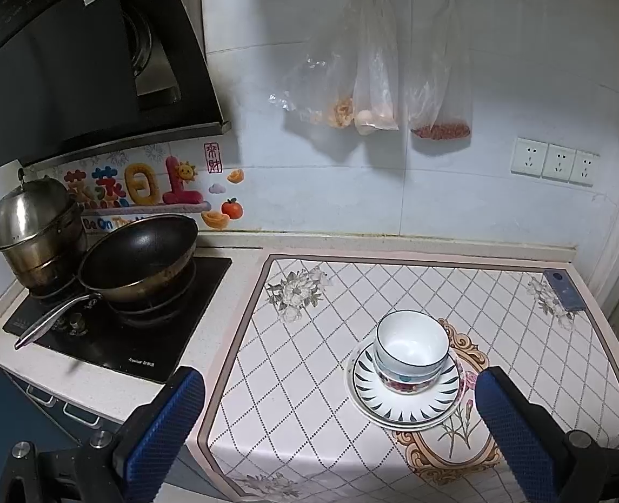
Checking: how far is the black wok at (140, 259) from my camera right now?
77.1 centimetres.

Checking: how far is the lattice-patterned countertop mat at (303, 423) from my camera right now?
47.8 centimetres.

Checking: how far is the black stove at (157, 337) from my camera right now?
64.1 centimetres.

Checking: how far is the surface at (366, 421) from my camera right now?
47.4 centimetres.

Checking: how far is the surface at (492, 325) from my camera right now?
61.0 centimetres.

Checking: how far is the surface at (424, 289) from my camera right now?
72.4 centimetres.

